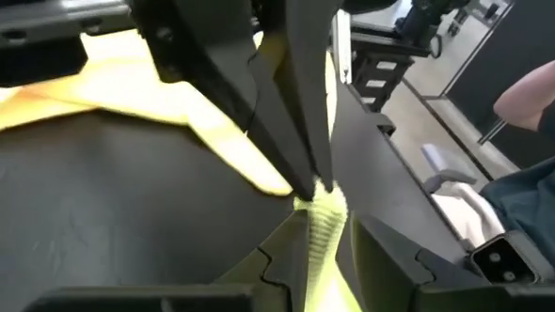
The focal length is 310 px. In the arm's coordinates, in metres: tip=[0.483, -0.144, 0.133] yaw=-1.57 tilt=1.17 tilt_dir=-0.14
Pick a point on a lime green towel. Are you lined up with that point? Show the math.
Lime green towel: at (321, 221)
Spot straight below the gripper: (323, 238)
Error right in the image ≈ -0.001 m
Error up in the image ≈ 0.006 m
Image right, in the arm's axes = (cos(yaw), sin(yaw)) = (cos(-1.57), sin(-1.57)) = (0.001, -1.000)
Image up, in the arm's axes = (-sin(yaw), cos(yaw)) = (1.000, 0.001)
Move = error right × image right + error up × image up = -0.001 × (0.001, -1.000) + 0.006 × (1.000, 0.001) = (0.006, 0.001) m
New position = tip + move = (0.483, -0.144) + (0.006, 0.001) = (0.489, -0.143) m
Distance to move = √(0.006² + 0.001²) = 0.006 m
Lined up (within 0.02 m)? 0.006 < 0.02, so yes
